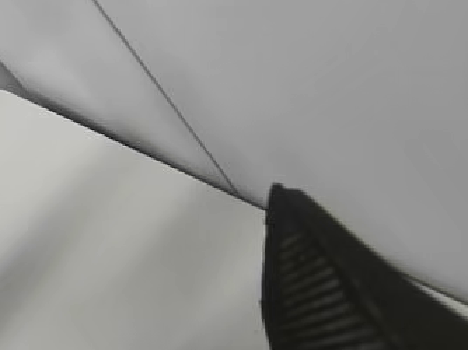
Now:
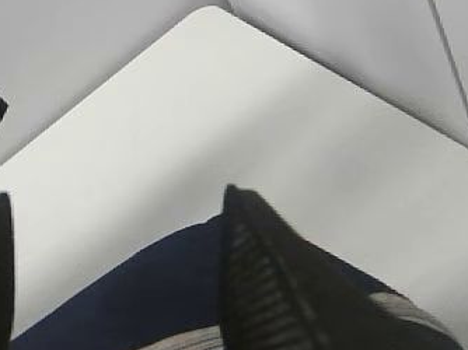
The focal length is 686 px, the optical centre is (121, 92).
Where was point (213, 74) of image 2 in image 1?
[6, 158]
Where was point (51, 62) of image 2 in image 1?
out of view
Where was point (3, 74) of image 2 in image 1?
out of view
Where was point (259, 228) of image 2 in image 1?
on the gripper
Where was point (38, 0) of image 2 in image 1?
out of view
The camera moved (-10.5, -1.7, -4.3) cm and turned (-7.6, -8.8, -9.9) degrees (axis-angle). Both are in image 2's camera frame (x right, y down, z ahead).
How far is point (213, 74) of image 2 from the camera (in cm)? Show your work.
Match in image 1: (6, 158)
Lens distortion: small
Corrected for the turn = (6, 158) rotated by (7.6, 8.8, 9.9) degrees = (111, 55)
Parallax in x = 111 - 213 = -102 px
Pixels from centre = 111 - 121 = -10 px
Depth = (focal length * move right - pixels from centre * move ahead) / parallax = (686 * (-10.5) - (-10) * (-4.3)) / (-102) = (-7203 - 43) / (-102) = -7246 / (-102) = 71.0 cm
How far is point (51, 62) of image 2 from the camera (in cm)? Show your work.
Match in image 1: out of view, so can't triangulate
Depth by eye ~ 78.5 cm
